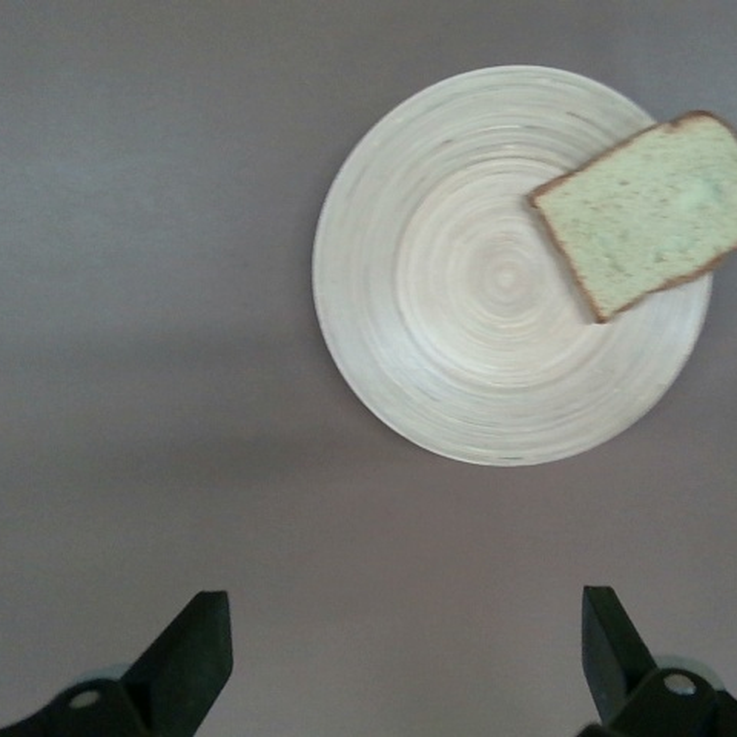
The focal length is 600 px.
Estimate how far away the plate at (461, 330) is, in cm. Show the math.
True size ~ 30.3 cm
Edges: (434, 85), (572, 455)
Apparent size = sqrt((572 - 434)**2 + (455 - 85)**2) = 395 px
Depth = focal length * true size / apparent size = 600 * 30.3 / 395 = 46.0 cm
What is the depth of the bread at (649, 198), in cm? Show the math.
True size ~ 11.0 cm
Edges: (620, 143), (692, 276)
Apparent size = sqrt((692 - 620)**2 + (276 - 143)**2) = 151 px
Depth = focal length * true size / apparent size = 600 * 11.0 / 151 = 43.7 cm
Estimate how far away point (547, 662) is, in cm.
57.1
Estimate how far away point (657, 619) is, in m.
0.561
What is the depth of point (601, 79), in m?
0.460
